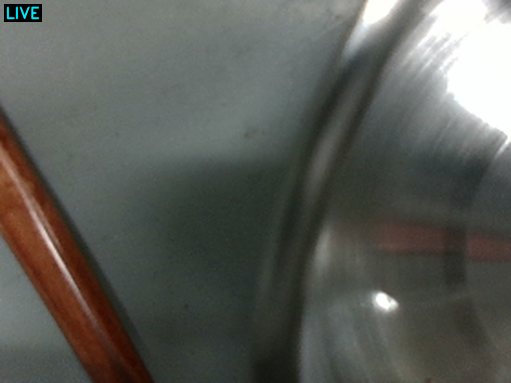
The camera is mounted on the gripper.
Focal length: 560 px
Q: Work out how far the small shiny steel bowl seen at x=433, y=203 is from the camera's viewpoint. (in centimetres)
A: 9.5
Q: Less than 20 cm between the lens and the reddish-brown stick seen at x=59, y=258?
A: Yes
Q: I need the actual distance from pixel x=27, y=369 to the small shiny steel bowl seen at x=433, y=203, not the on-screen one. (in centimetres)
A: 8.2
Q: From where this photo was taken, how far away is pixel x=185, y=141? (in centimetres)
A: 9.9
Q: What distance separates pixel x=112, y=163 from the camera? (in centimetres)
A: 10.1
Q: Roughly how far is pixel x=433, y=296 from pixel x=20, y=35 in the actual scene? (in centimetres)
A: 8.6
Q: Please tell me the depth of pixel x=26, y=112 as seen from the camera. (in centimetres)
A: 10.1
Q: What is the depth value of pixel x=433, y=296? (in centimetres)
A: 9.8
